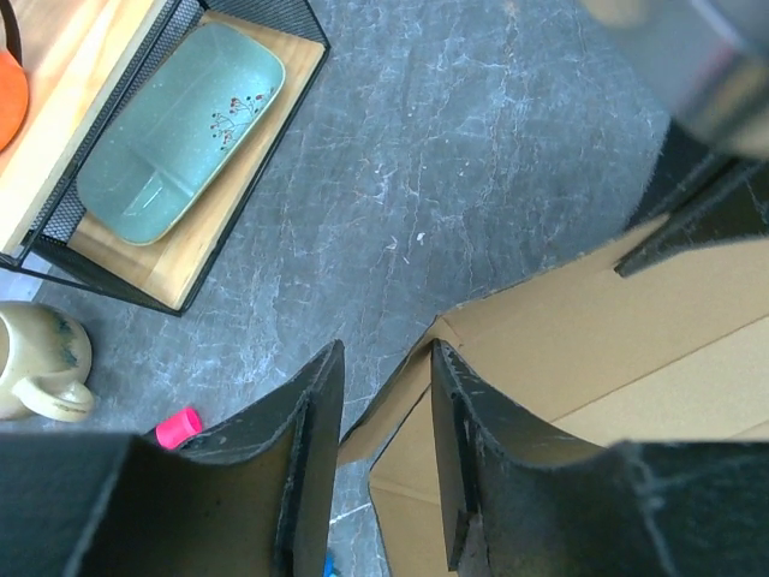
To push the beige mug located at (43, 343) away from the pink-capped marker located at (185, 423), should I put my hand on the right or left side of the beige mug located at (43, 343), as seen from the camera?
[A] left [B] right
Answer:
[B] right
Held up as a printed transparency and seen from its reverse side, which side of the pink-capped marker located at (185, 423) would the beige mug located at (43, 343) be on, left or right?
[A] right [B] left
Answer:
[A] right
